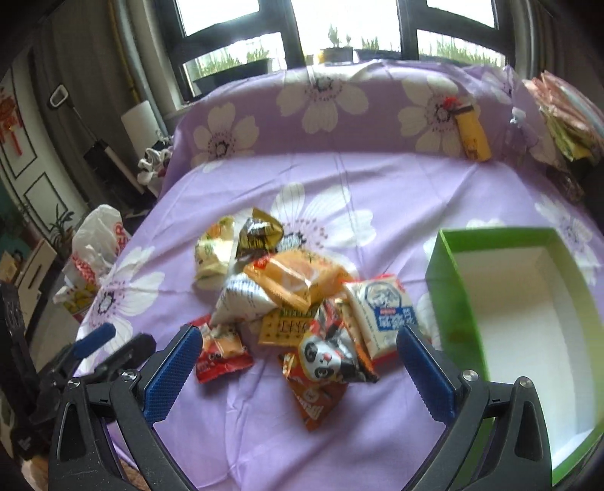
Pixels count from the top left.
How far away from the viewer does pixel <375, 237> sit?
0.294m.

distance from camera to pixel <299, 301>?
0.198m from the camera.

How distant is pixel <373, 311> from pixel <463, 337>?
About 0.088m, straight-line.

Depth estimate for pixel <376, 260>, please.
About 0.268m from the camera.

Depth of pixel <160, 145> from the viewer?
About 0.582m.

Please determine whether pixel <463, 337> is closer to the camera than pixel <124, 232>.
yes

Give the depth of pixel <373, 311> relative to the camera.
Maybe 0.206m.

